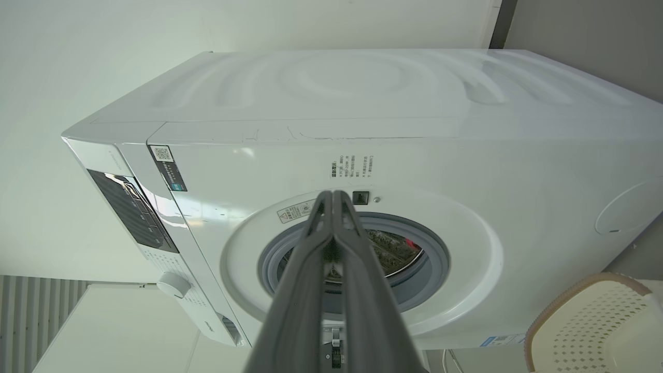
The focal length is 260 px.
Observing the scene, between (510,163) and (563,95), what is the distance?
0.201m

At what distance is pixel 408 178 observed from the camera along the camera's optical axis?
305mm

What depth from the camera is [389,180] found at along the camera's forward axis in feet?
1.005

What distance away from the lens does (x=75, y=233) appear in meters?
1.240

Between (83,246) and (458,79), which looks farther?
(83,246)

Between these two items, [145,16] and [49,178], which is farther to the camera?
[49,178]

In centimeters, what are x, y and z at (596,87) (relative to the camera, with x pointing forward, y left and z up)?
(41.8, -46.6, 16.6)

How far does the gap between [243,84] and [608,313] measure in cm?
73.8

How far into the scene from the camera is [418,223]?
0.385 meters

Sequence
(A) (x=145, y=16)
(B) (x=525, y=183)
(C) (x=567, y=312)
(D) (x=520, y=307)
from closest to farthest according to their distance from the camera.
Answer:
(B) (x=525, y=183) → (C) (x=567, y=312) → (D) (x=520, y=307) → (A) (x=145, y=16)

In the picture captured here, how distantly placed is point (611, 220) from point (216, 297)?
26.53 inches

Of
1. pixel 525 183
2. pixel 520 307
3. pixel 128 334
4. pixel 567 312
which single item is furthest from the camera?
pixel 128 334

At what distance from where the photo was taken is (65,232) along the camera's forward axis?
123.5cm

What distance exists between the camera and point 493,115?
0.318m

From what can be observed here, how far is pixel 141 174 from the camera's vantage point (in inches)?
12.22

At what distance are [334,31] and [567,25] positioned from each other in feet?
1.868

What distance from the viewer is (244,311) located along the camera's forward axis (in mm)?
521

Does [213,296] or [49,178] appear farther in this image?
[49,178]

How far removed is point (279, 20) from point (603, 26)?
74.8 cm

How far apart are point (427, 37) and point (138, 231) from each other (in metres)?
0.873

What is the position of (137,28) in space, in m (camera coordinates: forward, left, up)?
(0.729, 0.565, 0.454)

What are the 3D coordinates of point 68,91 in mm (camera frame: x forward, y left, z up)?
(839, 894, 314)

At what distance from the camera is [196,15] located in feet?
2.349
